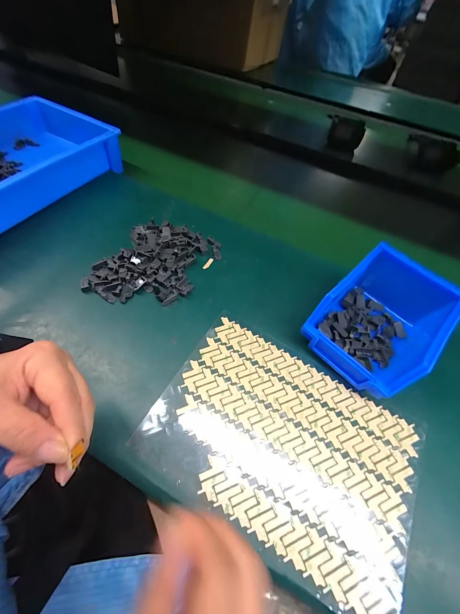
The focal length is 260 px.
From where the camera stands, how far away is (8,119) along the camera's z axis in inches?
16.57

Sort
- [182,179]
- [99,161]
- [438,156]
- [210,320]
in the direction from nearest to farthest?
[210,320], [99,161], [182,179], [438,156]

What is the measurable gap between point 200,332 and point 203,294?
0.192ft

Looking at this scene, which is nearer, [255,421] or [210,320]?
[255,421]

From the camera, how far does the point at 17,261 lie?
1.098 ft

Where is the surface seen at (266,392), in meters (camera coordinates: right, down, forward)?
(0.038, 0.092, 0.278)

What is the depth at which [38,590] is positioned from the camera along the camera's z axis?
20.4 cm

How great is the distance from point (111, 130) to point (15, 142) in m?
0.19

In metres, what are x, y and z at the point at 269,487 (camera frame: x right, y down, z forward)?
(0.035, 0.164, 0.233)

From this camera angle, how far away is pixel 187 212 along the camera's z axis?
16.44 inches

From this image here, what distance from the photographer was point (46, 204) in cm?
37.1

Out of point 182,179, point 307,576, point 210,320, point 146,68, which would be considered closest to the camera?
point 307,576

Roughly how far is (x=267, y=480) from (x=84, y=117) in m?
0.61

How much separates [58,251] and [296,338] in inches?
13.91

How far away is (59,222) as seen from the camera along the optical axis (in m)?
0.38

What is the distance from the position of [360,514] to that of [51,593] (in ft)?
0.91

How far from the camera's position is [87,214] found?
0.39m

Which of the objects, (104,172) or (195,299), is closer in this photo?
(195,299)

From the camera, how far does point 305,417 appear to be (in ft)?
0.88

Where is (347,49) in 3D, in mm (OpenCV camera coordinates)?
(433, -961, 994)

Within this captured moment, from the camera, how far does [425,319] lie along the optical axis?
322 mm

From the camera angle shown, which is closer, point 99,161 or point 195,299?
point 195,299

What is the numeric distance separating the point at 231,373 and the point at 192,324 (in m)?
0.08
